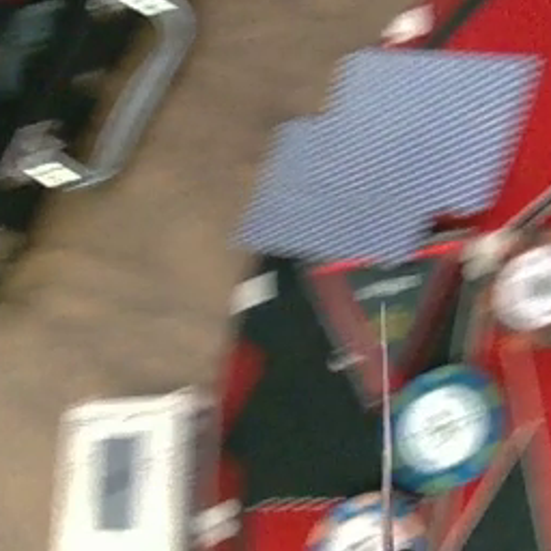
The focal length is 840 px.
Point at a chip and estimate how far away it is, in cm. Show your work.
Location: (450, 410)
Edges: (448, 366), (448, 489)
Size in pixels = 489 − 366 = 123 px
Real size ≈ 4.1 cm
Depth = focal length × real size ÷ size in pixels = 840 × 4.1 ÷ 123 = 28.0 cm
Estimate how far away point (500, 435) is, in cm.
27.8
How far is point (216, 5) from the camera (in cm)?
40.6
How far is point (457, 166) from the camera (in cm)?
30.7
